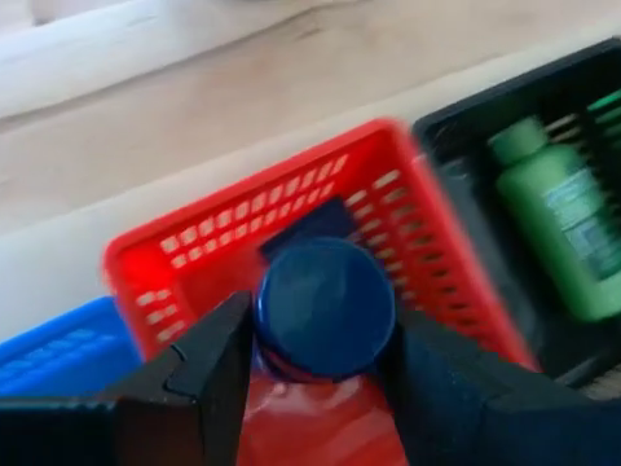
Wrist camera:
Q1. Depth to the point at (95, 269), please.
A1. 0.182 metres.

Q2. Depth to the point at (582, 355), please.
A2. 0.233 metres.

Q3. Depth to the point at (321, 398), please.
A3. 0.200 metres.

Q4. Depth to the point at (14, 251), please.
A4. 0.174 metres.

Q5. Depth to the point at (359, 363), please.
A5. 0.081 metres.

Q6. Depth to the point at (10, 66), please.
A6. 0.187 metres.

